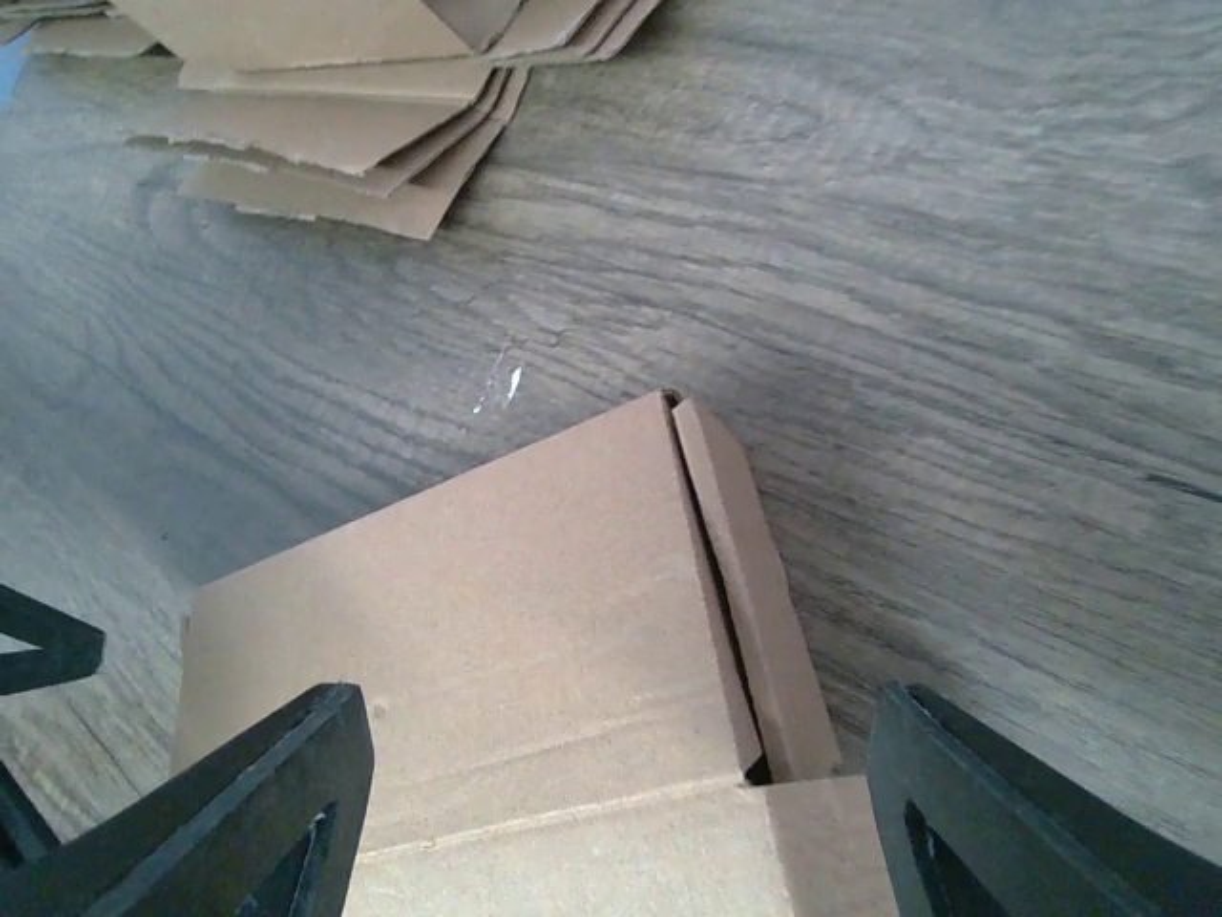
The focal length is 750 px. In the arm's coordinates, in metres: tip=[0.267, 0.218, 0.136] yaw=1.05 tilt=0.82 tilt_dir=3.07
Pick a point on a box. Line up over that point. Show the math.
Box: pixel (562, 625)
Going straight down, the gripper lands at: (756, 708)
Error right in the picture ≈ -0.044 m
Error up in the picture ≈ 0.017 m
Picture right, in the arm's axes = (cos(yaw), sin(yaw)) = (cos(1.05), sin(1.05)) = (0.498, 0.867)
Picture up, in the arm's axes = (-sin(yaw), cos(yaw)) = (-0.867, 0.498)
Move = error right * picture right + error up * picture up = -0.044 * (0.498, 0.867) + 0.017 * (-0.867, 0.498) = (-0.037, -0.030) m
New position = tip + move = (0.267, 0.218) + (-0.037, -0.030) = (0.230, 0.188) m
Distance to move = sqrt((-0.037)^2 + (-0.030)^2) = 0.048 m
Lined up before the move (within 0.02 m)? 0.048 >= 0.02, so no
